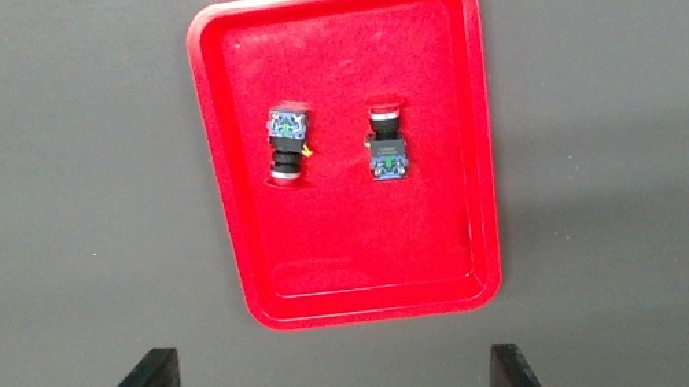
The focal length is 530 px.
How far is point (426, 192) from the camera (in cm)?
54.4
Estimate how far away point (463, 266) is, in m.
0.566
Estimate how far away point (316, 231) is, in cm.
55.9
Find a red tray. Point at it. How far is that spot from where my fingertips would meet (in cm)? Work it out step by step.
Where the fingertips would meet: pixel (337, 381), depth ≈ 16.4 cm
Red tray: pixel (343, 246), depth ≈ 56.3 cm
Ahead = object depth − fingertip depth = 56.3 − 16.4 = 39.9 cm
Right of the fingertips ≈ -1.8 cm
Down from the fingertips ≈ 0.8 cm
Distance = √(ahead² + right² + down²) = √(39.9² + (-1.8)² + 0.8²) = 39.9 cm
